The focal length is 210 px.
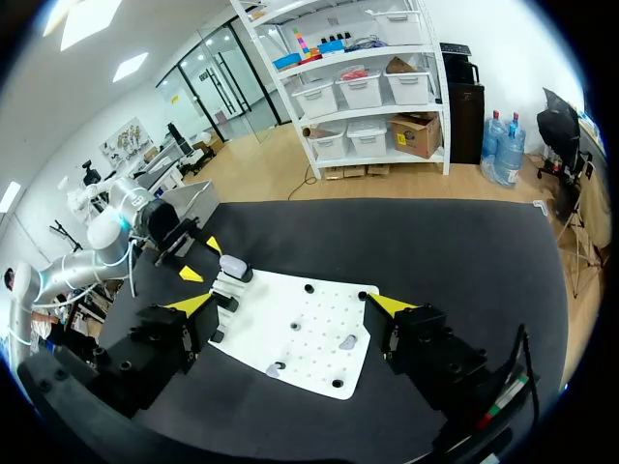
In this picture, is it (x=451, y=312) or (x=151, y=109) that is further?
(x=151, y=109)

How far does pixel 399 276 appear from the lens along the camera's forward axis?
25.6 centimetres

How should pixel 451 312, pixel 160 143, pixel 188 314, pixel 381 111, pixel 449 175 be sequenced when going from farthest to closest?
pixel 160 143
pixel 449 175
pixel 381 111
pixel 451 312
pixel 188 314

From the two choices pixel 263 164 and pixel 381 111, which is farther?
pixel 263 164

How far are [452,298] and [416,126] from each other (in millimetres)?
1335

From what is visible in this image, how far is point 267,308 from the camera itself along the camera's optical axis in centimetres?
29.6

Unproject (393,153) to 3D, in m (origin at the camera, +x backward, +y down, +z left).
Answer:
(-1.411, -0.568, -0.747)

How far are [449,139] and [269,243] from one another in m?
1.490

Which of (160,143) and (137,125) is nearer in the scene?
(137,125)

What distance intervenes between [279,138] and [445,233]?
299.7cm

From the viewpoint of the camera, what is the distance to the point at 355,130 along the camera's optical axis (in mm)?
1401

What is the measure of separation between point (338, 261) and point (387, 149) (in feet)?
4.865

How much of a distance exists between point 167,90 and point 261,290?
5.197 meters

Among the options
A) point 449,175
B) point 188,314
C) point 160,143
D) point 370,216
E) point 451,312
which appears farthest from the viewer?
point 160,143

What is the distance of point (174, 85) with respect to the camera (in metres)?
3.105

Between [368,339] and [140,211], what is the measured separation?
0.427 metres

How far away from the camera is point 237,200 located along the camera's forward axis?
210.6 cm

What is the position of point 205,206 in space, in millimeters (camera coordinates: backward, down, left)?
(-548, -56, 266)

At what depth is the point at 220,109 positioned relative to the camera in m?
3.533

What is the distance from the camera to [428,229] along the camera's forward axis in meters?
0.282

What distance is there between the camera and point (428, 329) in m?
0.059

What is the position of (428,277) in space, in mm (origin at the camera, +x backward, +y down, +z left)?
(-235, 72, -181)

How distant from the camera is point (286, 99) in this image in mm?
1303
